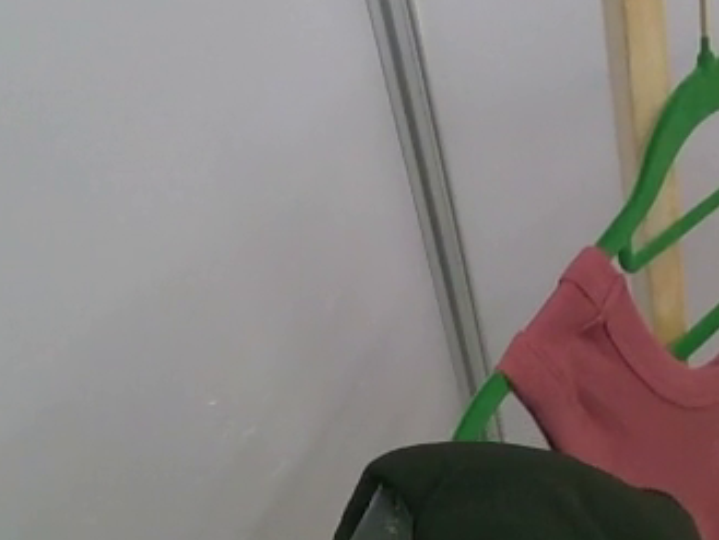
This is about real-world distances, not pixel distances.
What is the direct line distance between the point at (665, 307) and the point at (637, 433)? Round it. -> 0.07 meters
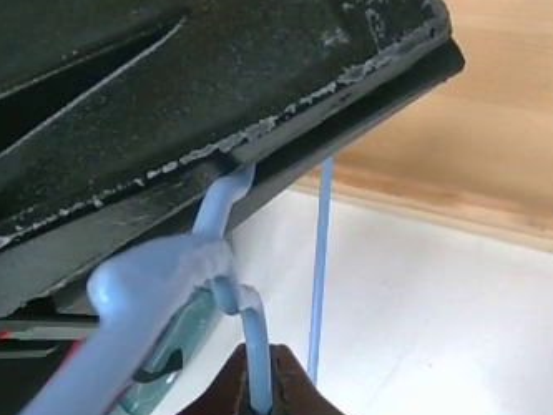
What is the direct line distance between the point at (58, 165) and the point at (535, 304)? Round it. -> 0.33 meters
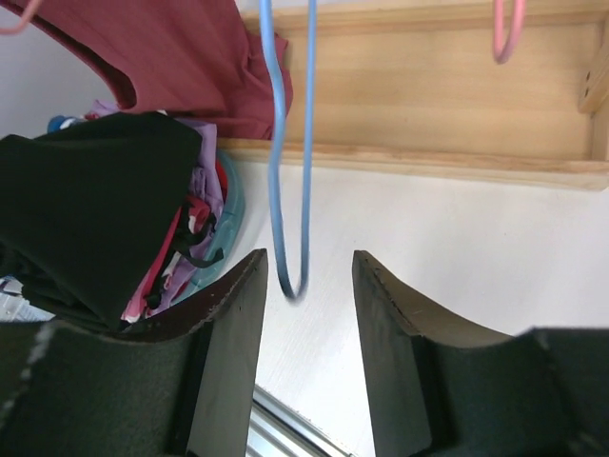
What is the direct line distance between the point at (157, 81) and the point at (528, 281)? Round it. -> 0.47 meters
